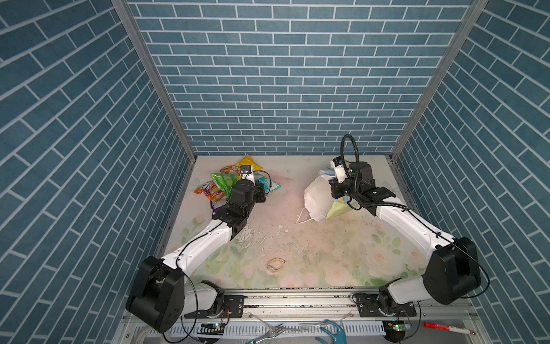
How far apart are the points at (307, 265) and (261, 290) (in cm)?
20.2
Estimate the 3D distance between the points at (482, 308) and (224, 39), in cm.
133.5
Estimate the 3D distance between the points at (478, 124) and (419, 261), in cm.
55.6
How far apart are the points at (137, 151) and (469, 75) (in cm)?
127.2
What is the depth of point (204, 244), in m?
0.51
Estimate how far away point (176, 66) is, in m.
0.90
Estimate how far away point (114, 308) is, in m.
0.69
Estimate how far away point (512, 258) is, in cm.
62.0
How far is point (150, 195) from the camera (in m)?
0.89
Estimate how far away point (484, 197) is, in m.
0.71
